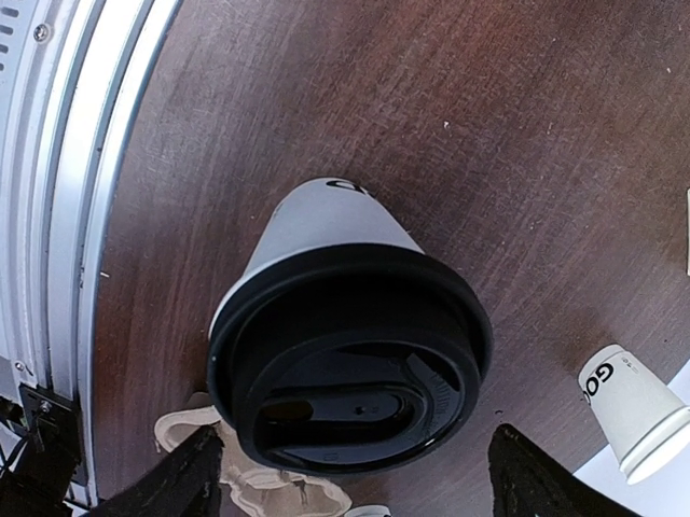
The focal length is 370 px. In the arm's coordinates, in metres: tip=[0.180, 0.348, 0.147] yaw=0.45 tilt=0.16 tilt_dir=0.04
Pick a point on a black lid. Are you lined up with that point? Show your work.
Black lid: at (348, 361)
Spot straight below the gripper: (353, 434)
Offset right in the picture ≈ -0.001 m
Offset up in the picture ≈ 0.028 m
Picture right, in the arm's axes = (cos(yaw), sin(yaw)) = (cos(0.45), sin(0.45)) = (0.900, 0.435)
Picture up, in the arm's axes = (-sin(yaw), cos(yaw)) = (-0.435, 0.900)
Move = offset right × picture right + offset up × picture up = -0.001 × (0.900, 0.435) + 0.028 × (-0.435, 0.900) = (-0.013, 0.025) m
Target = tip + move = (0.180, 0.348) + (-0.013, 0.025) = (0.167, 0.373) m
Distance to move = √((-0.013)² + 0.025²) = 0.028 m
Lined up (within 0.02 m)? 0.028 ≥ 0.02, so no
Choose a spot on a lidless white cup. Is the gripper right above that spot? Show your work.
Lidless white cup: at (643, 419)
Spot straight below the gripper: (353, 434)
Offset right in the picture ≈ 0.255 m
Offset up in the picture ≈ -0.141 m, ignoring height (the point only appears above the landing spot because of the viewpoint)
Picture right, in the arm's axes = (cos(yaw), sin(yaw)) = (cos(0.45), sin(0.45)) = (0.900, 0.435)
Picture up, in the arm's axes = (-sin(yaw), cos(yaw)) = (-0.435, 0.900)
Move = offset right × picture right + offset up × picture up = 0.255 × (0.900, 0.435) + (-0.141) × (-0.435, 0.900) = (0.291, -0.016) m
Target = tip + move = (0.180, 0.348) + (0.291, -0.016) = (0.471, 0.332) m
Distance to move = √(0.291² + (-0.016)²) = 0.291 m
Lined up (within 0.02 m)? 0.291 ≥ 0.02, so no
